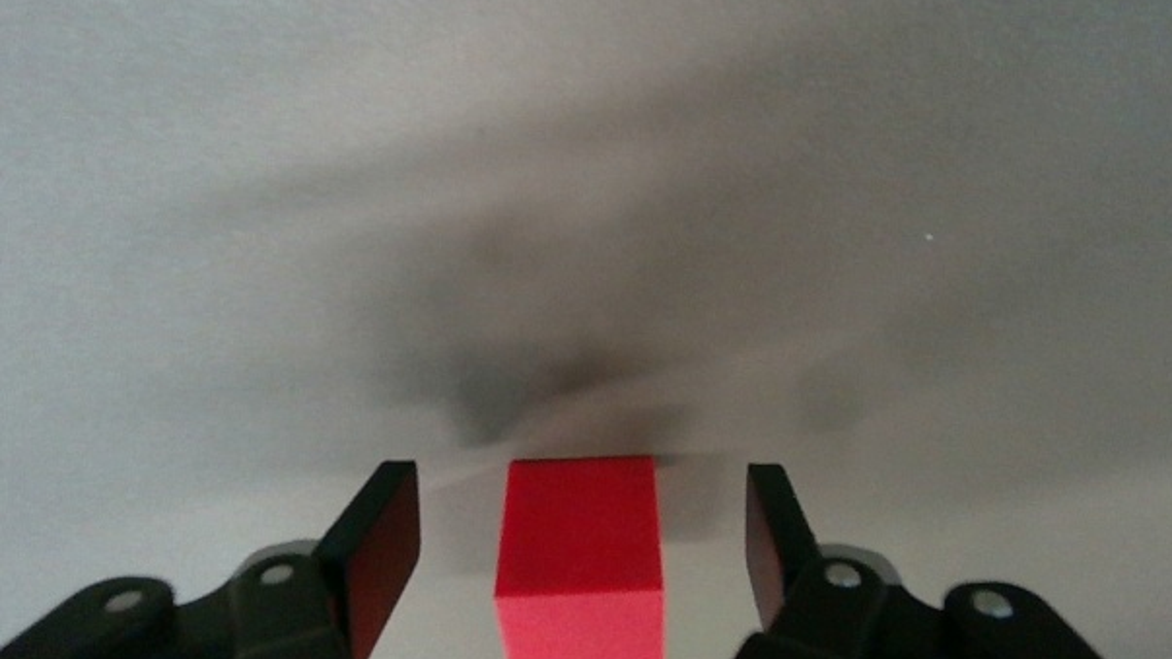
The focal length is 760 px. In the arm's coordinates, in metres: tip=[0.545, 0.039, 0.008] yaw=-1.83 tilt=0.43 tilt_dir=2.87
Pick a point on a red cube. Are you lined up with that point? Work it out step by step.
Red cube: pixel (580, 588)
Spot straight below the gripper: (580, 526)
Gap right in the image ~ 0.002 m
Gap up in the image ~ 0.006 m, after correcting for the viewing angle (in raw pixels, the point is below the landing spot)
Image right, in the arm's axes = (cos(yaw), sin(yaw)) = (cos(-1.83), sin(-1.83)) = (-0.256, -0.967)
Image up, in the arm's axes = (-sin(yaw), cos(yaw)) = (0.967, -0.256)
Move = gap right * image right + gap up * image up = 0.002 * (-0.256, -0.967) + 0.006 * (0.967, -0.256) = (0.005, -0.003) m
Target = tip + move = (0.545, 0.039) + (0.005, -0.003) = (0.550, 0.036) m
Length of the move = sqrt(0.005**2 + (-0.003)**2) = 0.006 m
Lined up (within 0.02 m)? 0.006 < 0.02, so yes
